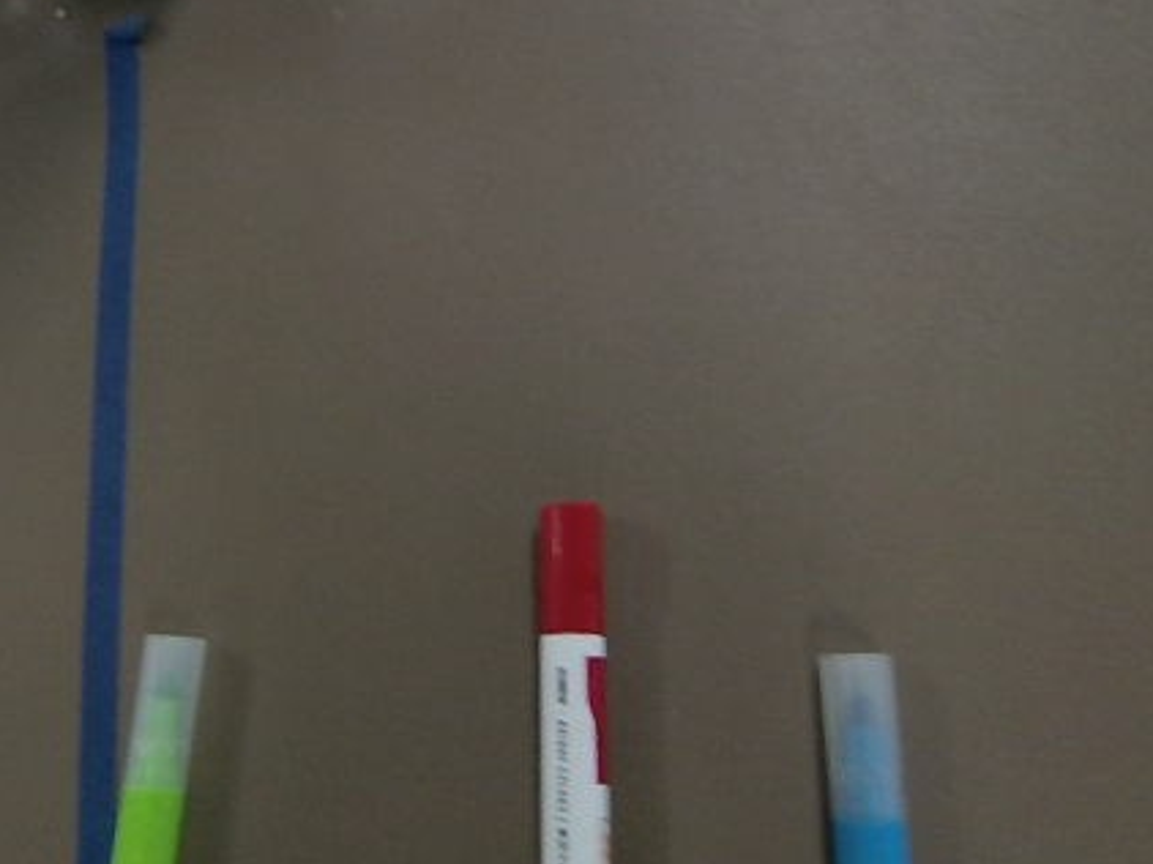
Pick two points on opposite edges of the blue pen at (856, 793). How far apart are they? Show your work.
True size ≈ 1.6 cm
Edges: (828, 796), (901, 790)
Size in the image = √((901 − 828)² + (796 − 790)²) = 73 px
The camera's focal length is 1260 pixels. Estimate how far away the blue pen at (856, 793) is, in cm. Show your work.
Distance = focal length × true size / size in the image = 1260 × 1.6 / 73 = 27.6 cm
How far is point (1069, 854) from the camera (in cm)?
27.7
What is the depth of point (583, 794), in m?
0.290
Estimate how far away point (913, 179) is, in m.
0.331
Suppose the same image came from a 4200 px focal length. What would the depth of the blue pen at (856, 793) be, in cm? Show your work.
Distance = focal length × true size / size in the image = 4200 × 1.6 / 73 = 92.1 cm
